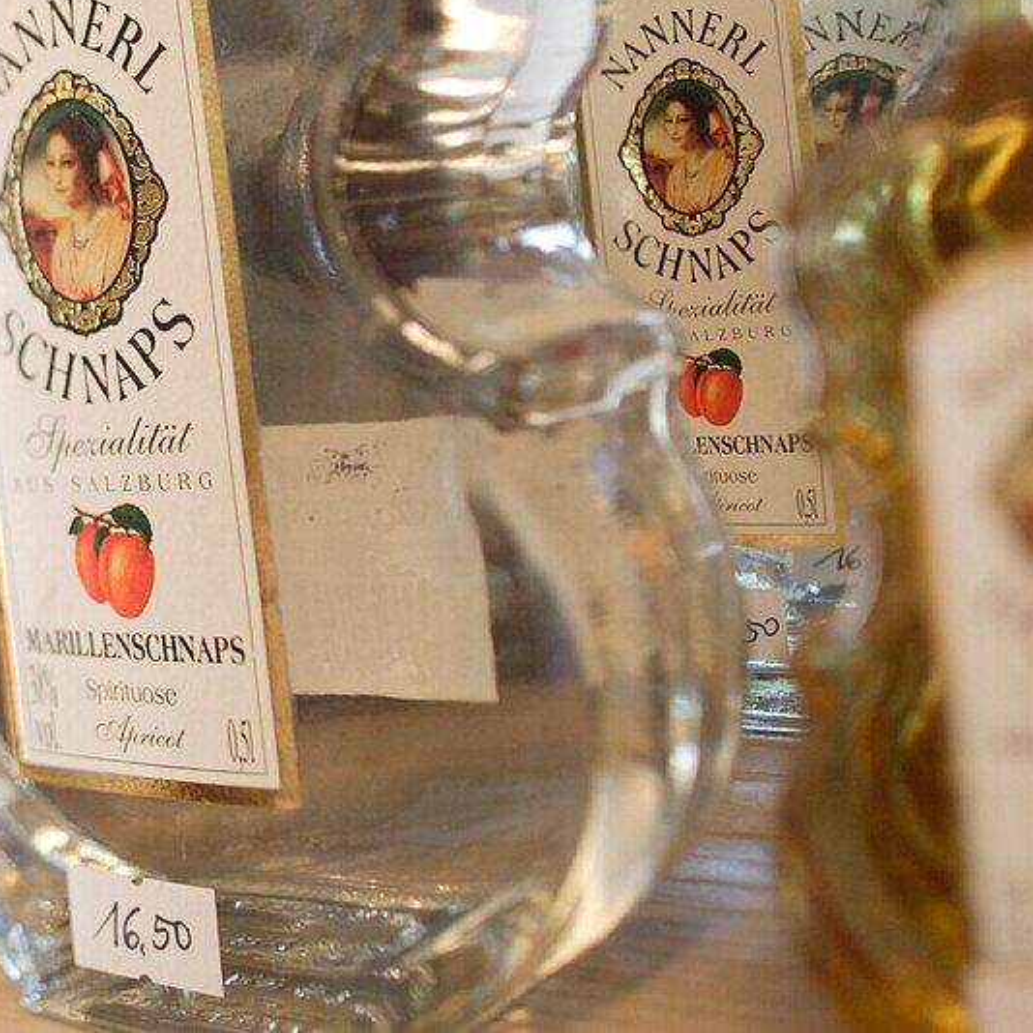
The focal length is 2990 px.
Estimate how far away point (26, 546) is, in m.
0.439
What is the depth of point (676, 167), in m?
0.471
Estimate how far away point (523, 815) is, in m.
0.393
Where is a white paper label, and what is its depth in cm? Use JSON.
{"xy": [109, 358], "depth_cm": 42.4}
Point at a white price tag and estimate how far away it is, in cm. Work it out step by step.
Location: (146, 929)
Opposite edges: (72, 898), (221, 962)
Size in the image = √((221 − 72)² + (962 − 898)²) = 162 px
Real size ≈ 2.3 cm
Distance from the camera = focal length × real size / size in the image = 2990 × 2.3 / 162 = 42.5 cm
